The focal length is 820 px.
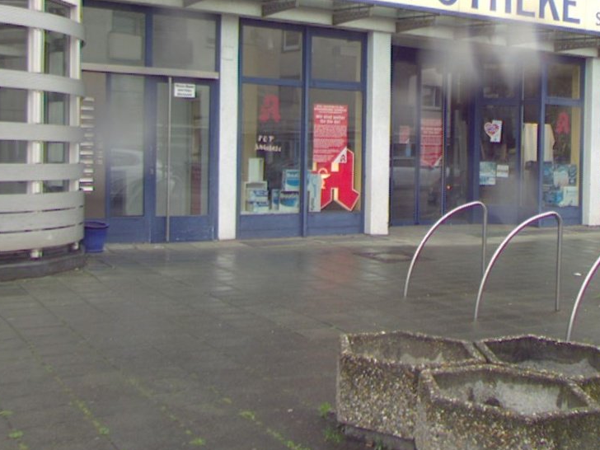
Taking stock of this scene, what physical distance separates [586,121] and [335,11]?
586cm

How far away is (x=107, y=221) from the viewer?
1050 centimetres

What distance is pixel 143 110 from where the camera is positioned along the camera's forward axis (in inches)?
423

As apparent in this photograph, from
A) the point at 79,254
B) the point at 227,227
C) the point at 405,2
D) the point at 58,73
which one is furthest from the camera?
the point at 405,2

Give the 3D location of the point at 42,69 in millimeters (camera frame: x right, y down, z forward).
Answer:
(-2517, -1464, 8001)

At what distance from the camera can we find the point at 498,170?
15.1 metres

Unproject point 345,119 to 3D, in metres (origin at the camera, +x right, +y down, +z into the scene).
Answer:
(0.71, -1.55, 12.35)

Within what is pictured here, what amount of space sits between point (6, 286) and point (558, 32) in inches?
413

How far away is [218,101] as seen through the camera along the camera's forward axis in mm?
11221

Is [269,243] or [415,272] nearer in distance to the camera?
[415,272]

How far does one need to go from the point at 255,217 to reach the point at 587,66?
7.29 m

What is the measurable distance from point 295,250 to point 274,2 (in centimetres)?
329

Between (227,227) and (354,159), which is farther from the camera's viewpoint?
(354,159)

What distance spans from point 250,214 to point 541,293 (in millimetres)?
4802

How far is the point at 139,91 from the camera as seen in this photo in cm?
1069

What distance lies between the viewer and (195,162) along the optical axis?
12639 millimetres

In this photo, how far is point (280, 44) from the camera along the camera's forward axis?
14.1 metres

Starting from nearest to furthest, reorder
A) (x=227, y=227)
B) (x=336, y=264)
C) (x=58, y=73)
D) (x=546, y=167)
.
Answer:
(x=58, y=73) → (x=336, y=264) → (x=227, y=227) → (x=546, y=167)

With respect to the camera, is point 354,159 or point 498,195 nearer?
point 354,159

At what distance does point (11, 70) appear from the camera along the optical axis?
7.73 metres

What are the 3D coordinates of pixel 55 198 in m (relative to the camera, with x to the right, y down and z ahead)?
(-2.45, -0.27, 8.28)

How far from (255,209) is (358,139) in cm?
213

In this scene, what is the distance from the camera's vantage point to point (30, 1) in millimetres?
7952
